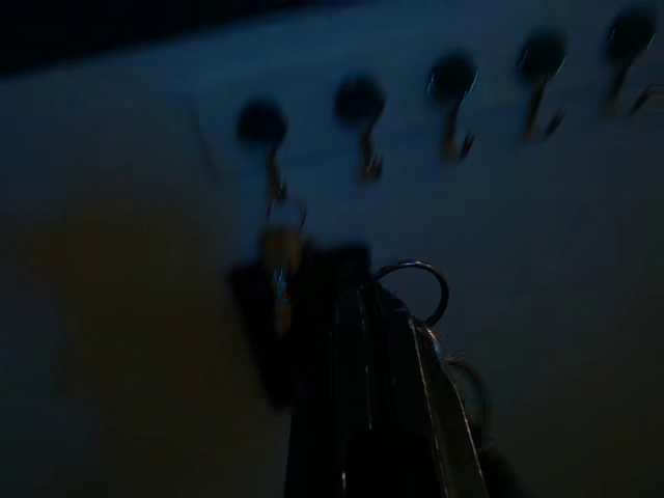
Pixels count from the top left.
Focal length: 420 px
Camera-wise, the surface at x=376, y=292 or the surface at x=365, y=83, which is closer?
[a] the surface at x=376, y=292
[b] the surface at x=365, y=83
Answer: a
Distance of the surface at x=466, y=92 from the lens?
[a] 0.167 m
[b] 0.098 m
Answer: a
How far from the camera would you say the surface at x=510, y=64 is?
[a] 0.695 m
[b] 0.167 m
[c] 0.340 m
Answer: b
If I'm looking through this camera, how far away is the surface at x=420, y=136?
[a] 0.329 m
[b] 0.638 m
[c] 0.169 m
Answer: c
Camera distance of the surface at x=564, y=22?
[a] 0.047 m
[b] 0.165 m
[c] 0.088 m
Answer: b
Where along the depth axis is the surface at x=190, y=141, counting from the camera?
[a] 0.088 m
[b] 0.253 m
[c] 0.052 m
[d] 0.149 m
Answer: d
